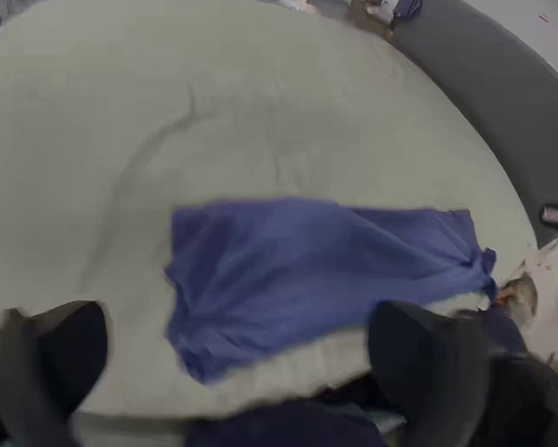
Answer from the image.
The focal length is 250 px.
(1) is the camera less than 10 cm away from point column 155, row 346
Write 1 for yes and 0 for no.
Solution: 0
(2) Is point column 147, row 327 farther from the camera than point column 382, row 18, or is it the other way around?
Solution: point column 382, row 18
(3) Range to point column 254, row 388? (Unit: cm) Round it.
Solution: about 21 cm
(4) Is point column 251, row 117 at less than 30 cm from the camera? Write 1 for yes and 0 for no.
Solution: 0
